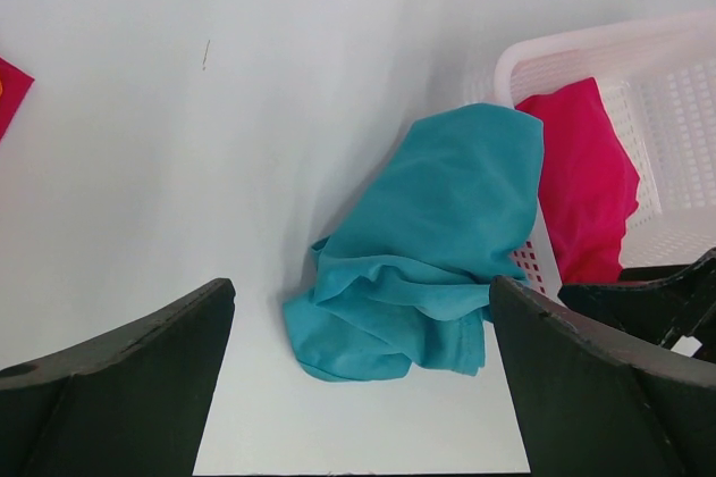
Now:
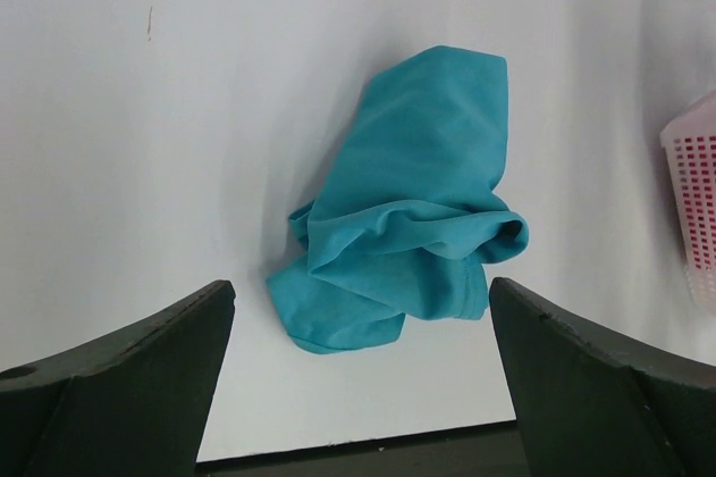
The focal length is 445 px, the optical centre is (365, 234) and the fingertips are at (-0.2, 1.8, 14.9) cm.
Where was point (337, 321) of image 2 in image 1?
[345, 352]
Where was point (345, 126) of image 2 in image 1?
[376, 167]
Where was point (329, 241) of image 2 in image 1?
[328, 280]
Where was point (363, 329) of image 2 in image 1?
[371, 362]
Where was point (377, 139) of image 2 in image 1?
[399, 186]
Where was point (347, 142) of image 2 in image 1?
[374, 183]
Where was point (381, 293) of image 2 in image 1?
[385, 332]
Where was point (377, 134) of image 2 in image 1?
[400, 181]
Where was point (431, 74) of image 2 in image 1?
[465, 131]
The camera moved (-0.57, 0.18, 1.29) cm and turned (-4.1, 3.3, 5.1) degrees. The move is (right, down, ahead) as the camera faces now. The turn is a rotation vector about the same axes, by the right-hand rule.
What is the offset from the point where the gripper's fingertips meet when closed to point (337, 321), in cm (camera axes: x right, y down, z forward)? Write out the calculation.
In image 1: (345, 352)
Lens distortion: small
Corrected for the turn = (345, 352) rotated by (4.1, -3.3, -5.1) degrees = (329, 321)
Parallax in x = 329 - 337 = -8 px, too small to triangulate
Estimated depth ≈ 33.9 cm
Right of the camera = (x - centre x) * depth / focal length = (337 - 365) * 33.9 / 445 = -2.1 cm
Down from the camera = (y - centre y) * depth / focal length = (321 - 234) * 33.9 / 445 = 6.6 cm
From the fingertips = (right, down, depth) - fingertips = (-2.1, 6.6, 33.9) - (-0.2, 1.8, 14.9) = (-1.9, 4.8, 19.0) cm
Is that point where the fingertips would close? no
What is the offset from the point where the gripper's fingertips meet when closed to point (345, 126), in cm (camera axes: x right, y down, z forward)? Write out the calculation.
In image 1: (376, 167)
Lens distortion: small
Corrected for the turn = (376, 167) rotated by (4.1, -3.3, -5.1) degrees = (343, 134)
Parallax in y = 134 - 126 = 8 px, too small to triangulate
Estimated depth ≈ 37.9 cm
Right of the camera = (x - centre x) * depth / focal length = (345 - 365) * 37.9 / 445 = -1.7 cm
Down from the camera = (y - centre y) * depth / focal length = (126 - 234) * 37.9 / 445 = -9.2 cm
From the fingertips = (right, down, depth) - fingertips = (-1.7, -9.2, 37.9) - (-0.2, 1.8, 14.9) = (-1.5, -11.0, 23.0) cm
Is that point where the fingertips would close? no
